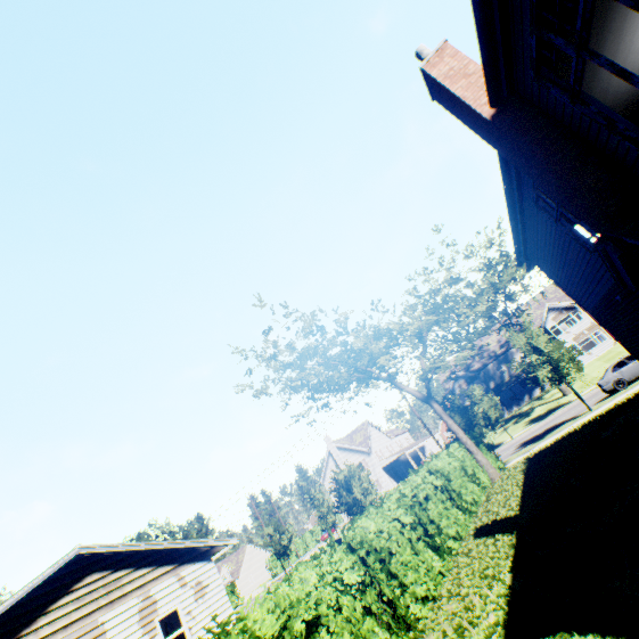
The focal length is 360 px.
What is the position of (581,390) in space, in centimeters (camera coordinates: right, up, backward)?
(2611, -715, -3591)

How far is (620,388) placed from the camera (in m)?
23.2

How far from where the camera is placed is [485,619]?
6.10 metres

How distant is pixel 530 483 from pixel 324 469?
5006cm

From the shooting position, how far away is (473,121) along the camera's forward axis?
24.0 feet

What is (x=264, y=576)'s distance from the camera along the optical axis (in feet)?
234

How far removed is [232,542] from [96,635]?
586 centimetres

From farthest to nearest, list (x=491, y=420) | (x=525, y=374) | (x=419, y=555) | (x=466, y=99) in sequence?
(x=491, y=420)
(x=525, y=374)
(x=419, y=555)
(x=466, y=99)

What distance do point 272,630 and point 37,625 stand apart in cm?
1009

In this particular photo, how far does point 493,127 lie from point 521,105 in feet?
1.60

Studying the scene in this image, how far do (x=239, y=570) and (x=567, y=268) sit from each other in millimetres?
79380

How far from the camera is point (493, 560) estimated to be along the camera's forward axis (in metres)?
8.47

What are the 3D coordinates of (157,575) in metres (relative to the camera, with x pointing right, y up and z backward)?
(-6.13, -9.77, -13.40)

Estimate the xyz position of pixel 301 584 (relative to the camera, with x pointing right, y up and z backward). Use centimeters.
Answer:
(-33, -492, -649)

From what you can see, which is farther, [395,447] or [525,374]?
[395,447]

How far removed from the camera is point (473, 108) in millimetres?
6877

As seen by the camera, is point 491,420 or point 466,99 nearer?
point 466,99

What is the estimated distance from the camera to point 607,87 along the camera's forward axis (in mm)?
8134

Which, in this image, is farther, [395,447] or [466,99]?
[395,447]

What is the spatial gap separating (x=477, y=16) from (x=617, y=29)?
12.6ft

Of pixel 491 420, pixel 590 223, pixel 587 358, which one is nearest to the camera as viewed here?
pixel 590 223

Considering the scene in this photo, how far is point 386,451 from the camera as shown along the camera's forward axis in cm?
6002

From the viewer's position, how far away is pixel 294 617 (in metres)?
5.77
